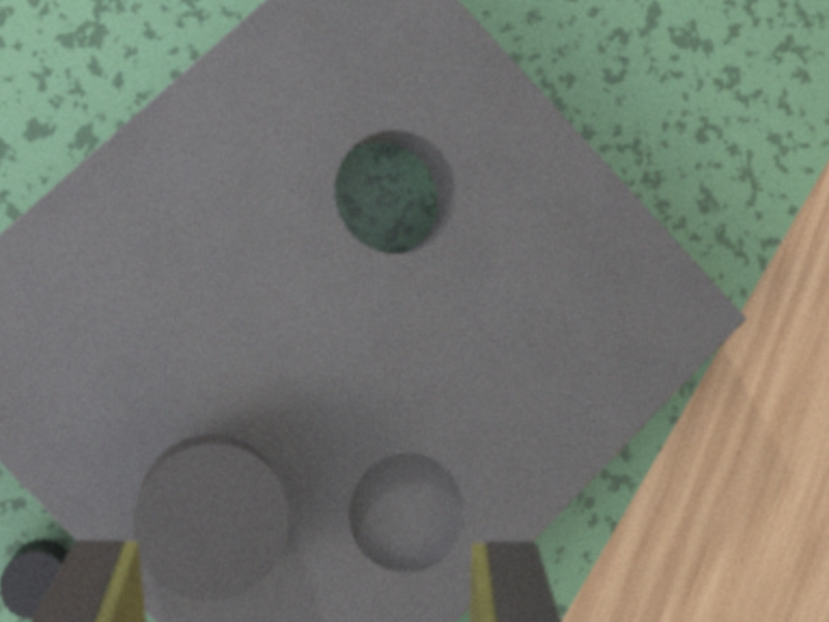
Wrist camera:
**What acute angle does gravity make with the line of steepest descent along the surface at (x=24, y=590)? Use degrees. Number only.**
90

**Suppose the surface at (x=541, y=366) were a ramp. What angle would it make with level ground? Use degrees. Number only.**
0

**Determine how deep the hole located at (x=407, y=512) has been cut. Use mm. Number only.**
4

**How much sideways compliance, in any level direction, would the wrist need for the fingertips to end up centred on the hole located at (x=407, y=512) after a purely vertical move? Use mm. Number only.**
52

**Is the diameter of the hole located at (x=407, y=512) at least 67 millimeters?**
no

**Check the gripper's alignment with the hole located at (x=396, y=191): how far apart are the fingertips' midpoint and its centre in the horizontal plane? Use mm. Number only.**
79

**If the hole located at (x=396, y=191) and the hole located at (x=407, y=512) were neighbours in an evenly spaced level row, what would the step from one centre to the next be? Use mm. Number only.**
89

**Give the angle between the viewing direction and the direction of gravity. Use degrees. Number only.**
12

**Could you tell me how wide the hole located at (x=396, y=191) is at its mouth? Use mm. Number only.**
35

